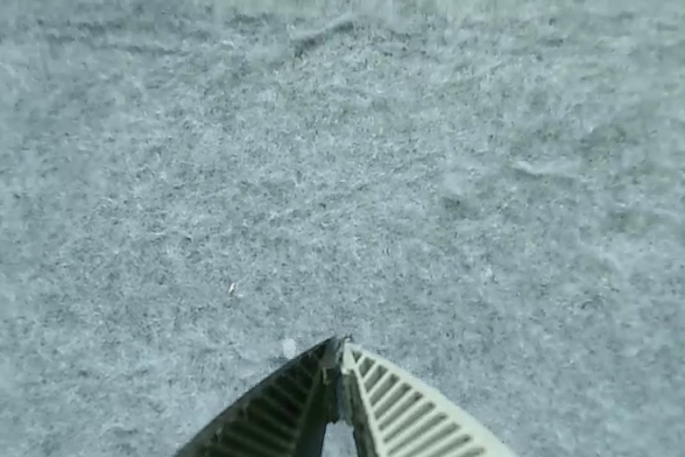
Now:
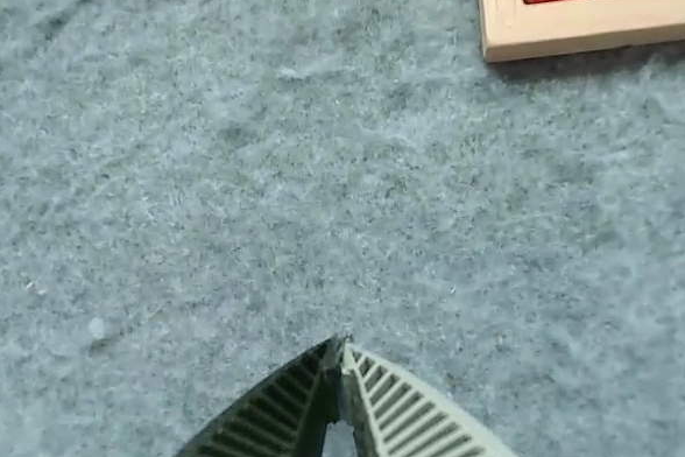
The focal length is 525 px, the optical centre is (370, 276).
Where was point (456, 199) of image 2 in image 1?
[646, 331]
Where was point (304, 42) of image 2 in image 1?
[544, 143]
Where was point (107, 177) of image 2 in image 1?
[329, 210]
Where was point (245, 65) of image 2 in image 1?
[483, 147]
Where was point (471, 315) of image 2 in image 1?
[630, 438]
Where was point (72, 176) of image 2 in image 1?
[297, 198]
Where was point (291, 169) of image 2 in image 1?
[501, 256]
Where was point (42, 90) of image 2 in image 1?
[286, 109]
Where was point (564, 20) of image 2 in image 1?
out of view
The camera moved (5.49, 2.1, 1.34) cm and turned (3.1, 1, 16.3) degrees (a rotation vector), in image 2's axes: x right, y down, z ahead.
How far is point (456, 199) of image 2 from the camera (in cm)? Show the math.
Match in image 1: (646, 331)
Lens distortion: small
With the camera's turn undone = (646, 331) rotated by (-3.1, -1, -16.3) degrees = (644, 281)
Parallax in x = 644 − 456 = 188 px
Pixels from centre = 644 − 370 = 274 px
Depth = (focal length × move right − pixels from centre × move ahead) ÷ parallax = (525 × 5.49 − 274 × 1.34) ÷ 188 = (2882.25 − 367.16) ÷ 188 = 2515.09 ÷ 188 = 13.4 cm
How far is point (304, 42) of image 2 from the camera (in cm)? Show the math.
Match in image 1: (544, 143)
Lens distortion: small
With the camera's turn undone = (544, 143) rotated by (-3.1, -1, -16.3) degrees = (492, 132)
Parallax in x = 492 − 304 = 188 px
Pixels from centre = 492 − 370 = 122 px
Depth = (focal length × move right − pixels from centre × move ahead) ÷ parallax = (525 × 5.49 − 122 × 1.34) ÷ 188 = (2882.25 − 163.48) ÷ 188 = 2718.77 ÷ 188 = 14.5 cm
